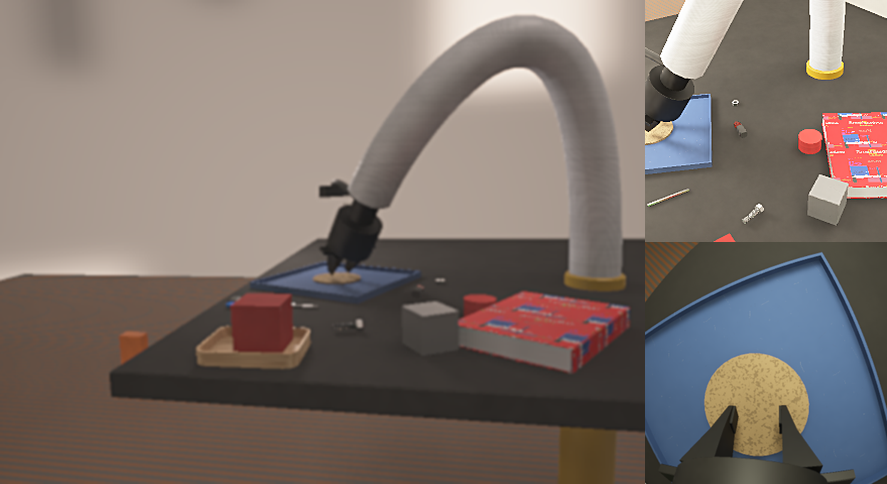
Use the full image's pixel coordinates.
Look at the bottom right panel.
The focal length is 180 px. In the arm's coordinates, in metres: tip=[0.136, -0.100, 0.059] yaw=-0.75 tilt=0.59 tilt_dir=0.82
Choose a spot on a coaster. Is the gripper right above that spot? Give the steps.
Coaster: at (757, 400)
Going straight down, the gripper lands at: (759, 408)
Gap right in the image ≈ -0.002 m
Gap up in the image ≈ 0.006 m
Image right, in the arm's axes = (cos(yaw), sin(yaw)) = (cos(-0.75), sin(-0.75)) = (0.732, -0.682)
Image up, in the arm's axes = (-sin(yaw), cos(yaw)) = (0.682, 0.732)
Move = gap right × image right + gap up × image up = -0.002 × (0.732, -0.682) + 0.006 × (0.682, 0.732) = (0.003, 0.006) m
Goal = tip + move = (0.136, -0.100) + (0.003, 0.006) = (0.139, -0.094) m
Length of the move = √(0.003² + 0.006²) = 0.007 m
Lined up (within 0.02 m)? 0.007 < 0.02, so yes
